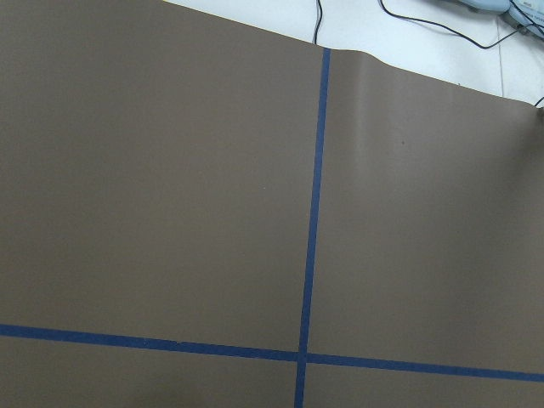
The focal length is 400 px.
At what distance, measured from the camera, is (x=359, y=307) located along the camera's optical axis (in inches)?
18.22

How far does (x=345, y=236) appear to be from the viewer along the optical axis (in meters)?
0.480

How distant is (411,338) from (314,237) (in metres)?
0.167

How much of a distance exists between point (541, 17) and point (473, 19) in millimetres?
149

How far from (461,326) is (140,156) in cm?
43.6

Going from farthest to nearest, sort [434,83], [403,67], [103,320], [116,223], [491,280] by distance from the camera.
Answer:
[403,67], [434,83], [491,280], [116,223], [103,320]

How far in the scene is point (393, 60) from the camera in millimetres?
709

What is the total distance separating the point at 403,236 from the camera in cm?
50.1

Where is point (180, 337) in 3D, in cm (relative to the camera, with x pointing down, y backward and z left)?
(13.3, -40.3, 9.3)

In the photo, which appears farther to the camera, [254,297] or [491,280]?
[491,280]

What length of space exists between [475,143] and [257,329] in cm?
40.9

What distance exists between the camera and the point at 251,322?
425 millimetres

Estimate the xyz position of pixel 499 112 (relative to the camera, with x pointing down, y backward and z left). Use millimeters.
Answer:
(-142, -599, -344)

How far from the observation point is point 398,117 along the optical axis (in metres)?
0.544

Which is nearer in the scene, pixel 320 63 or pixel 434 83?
pixel 320 63

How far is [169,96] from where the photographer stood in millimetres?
463

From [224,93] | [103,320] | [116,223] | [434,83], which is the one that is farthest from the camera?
[434,83]

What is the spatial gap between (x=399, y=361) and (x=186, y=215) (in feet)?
0.974

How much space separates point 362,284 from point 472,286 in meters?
0.157

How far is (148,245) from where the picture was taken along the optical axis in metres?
0.416

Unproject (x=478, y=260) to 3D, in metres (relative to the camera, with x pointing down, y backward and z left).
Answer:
(0.072, -0.523, -0.273)

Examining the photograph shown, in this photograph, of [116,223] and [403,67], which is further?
[403,67]

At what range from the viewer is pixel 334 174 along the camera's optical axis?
49.6cm
